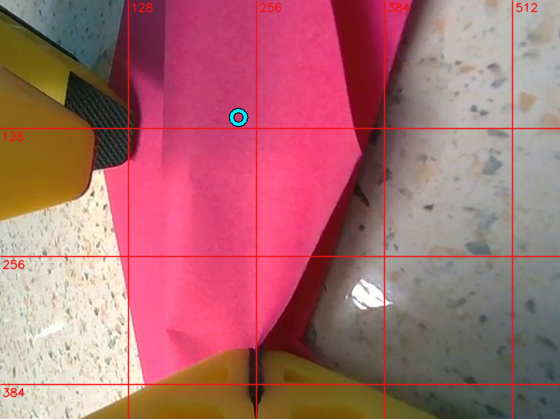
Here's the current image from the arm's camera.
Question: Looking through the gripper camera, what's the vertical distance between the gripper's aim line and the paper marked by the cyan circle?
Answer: up: 4.6 cm

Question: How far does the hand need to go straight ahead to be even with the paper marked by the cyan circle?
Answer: approx. 1.7 cm

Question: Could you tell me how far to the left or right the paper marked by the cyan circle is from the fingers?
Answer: left: 0.4 cm

